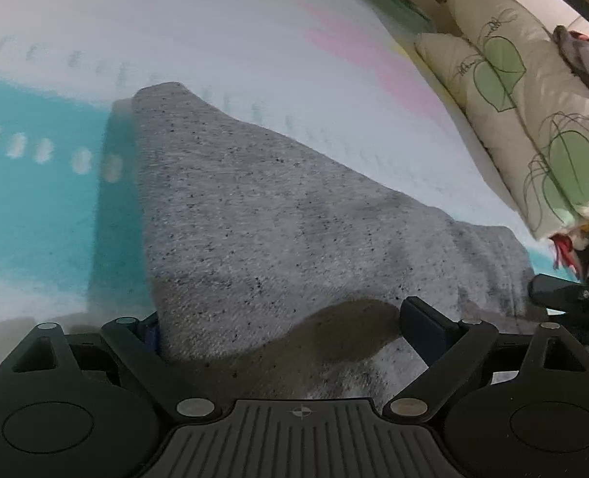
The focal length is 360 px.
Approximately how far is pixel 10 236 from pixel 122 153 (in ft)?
0.23

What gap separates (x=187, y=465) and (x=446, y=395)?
5.2 cm

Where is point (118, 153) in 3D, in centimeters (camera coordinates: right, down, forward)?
(-8.4, -4.0, 15.3)

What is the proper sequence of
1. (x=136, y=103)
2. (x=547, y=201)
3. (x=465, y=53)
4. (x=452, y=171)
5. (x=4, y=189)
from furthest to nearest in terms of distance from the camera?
(x=465, y=53) → (x=547, y=201) → (x=452, y=171) → (x=136, y=103) → (x=4, y=189)

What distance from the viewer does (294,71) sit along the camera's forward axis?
0.30m

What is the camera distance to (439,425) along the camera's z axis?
0.06 metres

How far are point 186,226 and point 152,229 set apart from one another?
0.01 m

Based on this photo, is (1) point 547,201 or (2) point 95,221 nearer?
(2) point 95,221

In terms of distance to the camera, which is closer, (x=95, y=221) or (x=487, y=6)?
(x=95, y=221)

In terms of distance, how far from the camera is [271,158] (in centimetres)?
16.9

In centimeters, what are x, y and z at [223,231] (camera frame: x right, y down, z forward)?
(-2.7, -0.3, 13.5)

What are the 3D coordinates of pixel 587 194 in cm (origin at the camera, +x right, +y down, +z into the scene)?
(46.5, -6.3, 42.8)

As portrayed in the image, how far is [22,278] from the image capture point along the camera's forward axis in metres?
0.10

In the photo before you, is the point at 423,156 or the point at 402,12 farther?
the point at 402,12

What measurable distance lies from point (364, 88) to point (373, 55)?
0.16m

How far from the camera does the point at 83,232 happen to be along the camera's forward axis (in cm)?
12.7

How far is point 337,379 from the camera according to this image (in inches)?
5.13

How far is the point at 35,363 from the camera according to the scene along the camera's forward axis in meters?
0.07

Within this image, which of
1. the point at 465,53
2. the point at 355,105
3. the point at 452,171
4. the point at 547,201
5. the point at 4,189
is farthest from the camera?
the point at 465,53

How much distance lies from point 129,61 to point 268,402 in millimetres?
212

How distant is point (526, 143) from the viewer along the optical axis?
1.678ft

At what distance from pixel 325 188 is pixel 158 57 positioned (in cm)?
14.6

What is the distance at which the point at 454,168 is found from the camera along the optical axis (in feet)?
1.38
